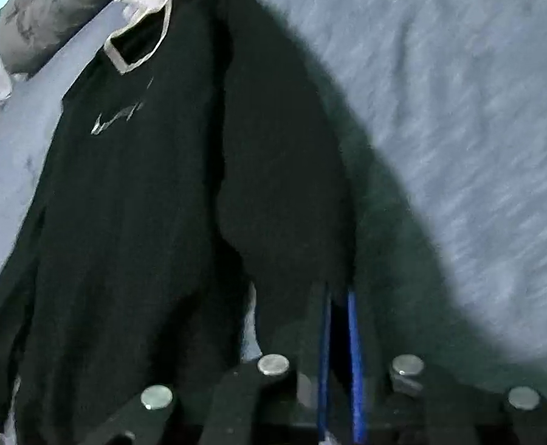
Q: please estimate depth for the point at [242, 194]
A: 225mm.
Q: What depth does the camera see the point at [139, 251] at?
A: 268mm.
Q: Okay, the point at [545, 215] versus the point at [274, 31]: which one's closer to the camera?
A: The point at [545, 215].
Q: Need to know the nearer one: the point at [535, 173] or the point at [436, 6].
A: The point at [535, 173].
Q: What's the distance to the point at [411, 173] from the camera position?
A: 215mm.
Q: How long would a straight line from the point at [139, 251] to the point at [274, 31] be?
A: 204mm.
